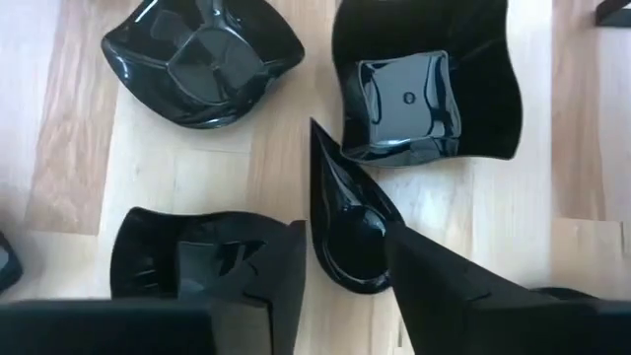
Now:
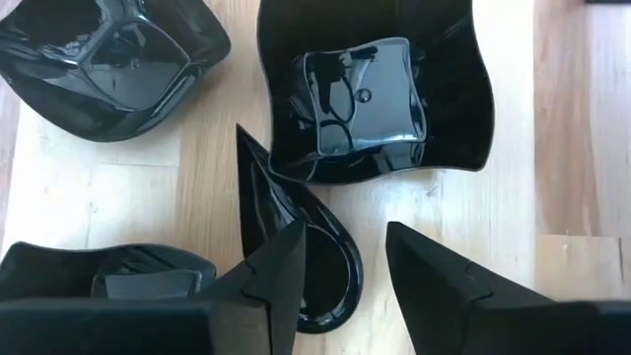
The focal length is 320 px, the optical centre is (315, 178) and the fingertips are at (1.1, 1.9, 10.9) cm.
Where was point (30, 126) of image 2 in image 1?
[124, 116]
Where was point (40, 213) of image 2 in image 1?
[133, 187]
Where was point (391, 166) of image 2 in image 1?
[435, 154]
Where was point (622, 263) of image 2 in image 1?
[623, 244]
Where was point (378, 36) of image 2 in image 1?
[422, 49]
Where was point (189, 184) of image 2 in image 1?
[259, 168]
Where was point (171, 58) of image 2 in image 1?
[247, 62]
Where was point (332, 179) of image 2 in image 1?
[387, 163]
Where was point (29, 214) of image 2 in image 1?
[123, 187]
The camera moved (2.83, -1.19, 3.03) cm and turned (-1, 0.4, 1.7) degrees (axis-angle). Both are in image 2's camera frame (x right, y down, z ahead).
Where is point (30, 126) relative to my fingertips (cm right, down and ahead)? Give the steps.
In image 1: (124, 116)
Lens distortion: small
Without the rotation = (124, 116) rotated by (1, -0.4, -1.7) degrees = (118, 116)
Shift in x = 118 - 30 = 88 px
Pixels from centre = 118 - 315 = -197 px
Depth = (focal length * move right - pixels from centre * move ahead) / shift = (320 * 2.83 - (-197) * 3.03) / 88 = (905.6 - (-596.91)) / 88 = 1502.51 / 88 = 17.1 cm
Right of the camera ~ -15.5 cm
Down from the camera ~ -2.8 cm
Offset = (right, down, depth) - fingertips = (-15.5, -2.8, 17.1) - (1.1, 1.9, 10.9) = (-16.6, -4.7, 6.2) cm
Between the fingers? no
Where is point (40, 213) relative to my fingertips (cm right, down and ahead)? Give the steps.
In image 1: (133, 187)
Lens distortion: small
Without the rotation = (133, 187) rotated by (1, -0.4, -1.7) degrees = (130, 187)
Shift in x = 130 - 40 = 90 px
Pixels from centre = 130 - 315 = -185 px
Depth = (focal length * move right - pixels from centre * move ahead) / shift = (320 * 2.83 - (-185) * 3.03) / 90 = (905.6 - (-560.55)) / 90 = 1466.15 / 90 = 16.3 cm
Right of the camera ~ -14.2 cm
Down from the camera ~ 1.8 cm
Offset = (right, down, depth) - fingertips = (-14.2, 1.8, 16.3) - (1.1, 1.9, 10.9) = (-15.3, -0.1, 5.4) cm
Between the fingers? no
